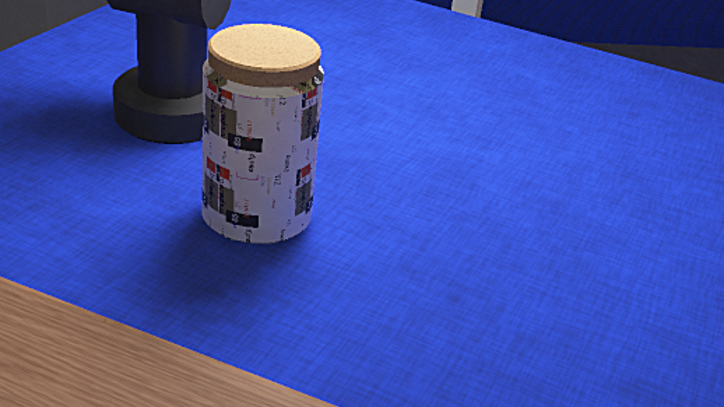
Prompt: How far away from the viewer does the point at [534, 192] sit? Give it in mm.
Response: 832mm

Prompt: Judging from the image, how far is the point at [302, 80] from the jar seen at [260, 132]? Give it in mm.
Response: 47mm

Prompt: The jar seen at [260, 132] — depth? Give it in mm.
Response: 663mm

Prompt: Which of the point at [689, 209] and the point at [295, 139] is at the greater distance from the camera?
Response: the point at [689, 209]

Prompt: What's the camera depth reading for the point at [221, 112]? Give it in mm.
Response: 664mm

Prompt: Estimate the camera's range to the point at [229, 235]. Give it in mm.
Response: 715mm

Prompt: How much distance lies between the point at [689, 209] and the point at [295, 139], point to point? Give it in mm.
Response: 377mm

